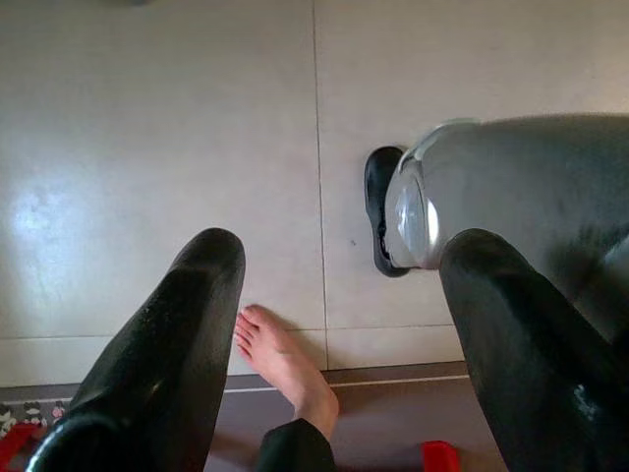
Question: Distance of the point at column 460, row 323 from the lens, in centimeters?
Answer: Roughly 9.3 cm from the viewpoint.

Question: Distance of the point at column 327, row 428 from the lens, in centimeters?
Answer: Roughly 56.3 cm from the viewpoint.

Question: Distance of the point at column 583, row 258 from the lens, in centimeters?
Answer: Roughly 9.8 cm from the viewpoint.

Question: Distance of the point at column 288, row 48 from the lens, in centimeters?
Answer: Roughly 54.7 cm from the viewpoint.

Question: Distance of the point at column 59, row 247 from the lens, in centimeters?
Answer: Roughly 61.0 cm from the viewpoint.

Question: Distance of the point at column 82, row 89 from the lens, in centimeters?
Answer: Roughly 55.5 cm from the viewpoint.

